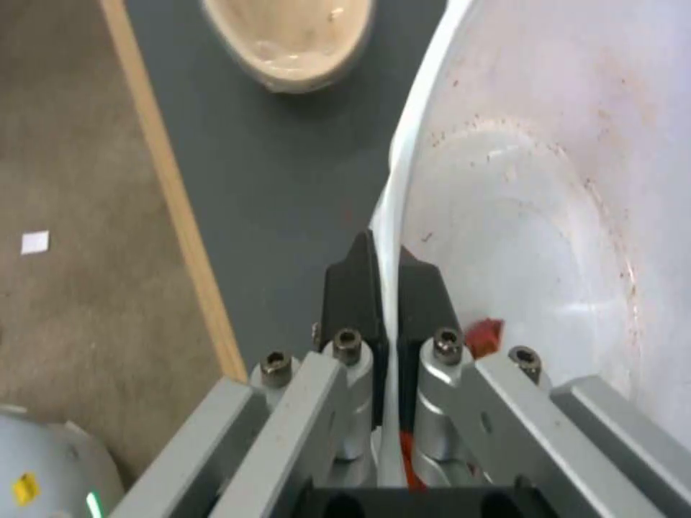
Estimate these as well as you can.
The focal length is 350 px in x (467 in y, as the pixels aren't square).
So how far is the beige paper bowl near (x=294, y=37) from the spot at pixel (x=574, y=321) in inches? Number only.
=> 11.6
So how far is the large white bowl near (x=548, y=188) from the spot at pixel (x=622, y=32) in inches? Number only.
=> 2.3
So how far is the spot at pixel (x=529, y=196) from the spot at pixel (x=452, y=284) in inches? Number only.
=> 2.2
So how far is the spot at pixel (x=605, y=265) from the spot at pixel (x=91, y=143) in inches? Number only.
=> 52.6
How far does the large white bowl near (x=548, y=188) lie from the point of view of this shot in inches? Number only.
=> 7.2
Which has the lower depth value, the spot at pixel (x=622, y=32) or the beige paper bowl near (x=294, y=37)?
=> spot at pixel (x=622, y=32)
Along the viewing direction, how far away is the spot at pixel (x=452, y=284) in inches? Number only.
=> 6.9
In this picture, how far from the camera is the spot at pixel (x=529, y=196) in inches? Number only.
=> 7.2
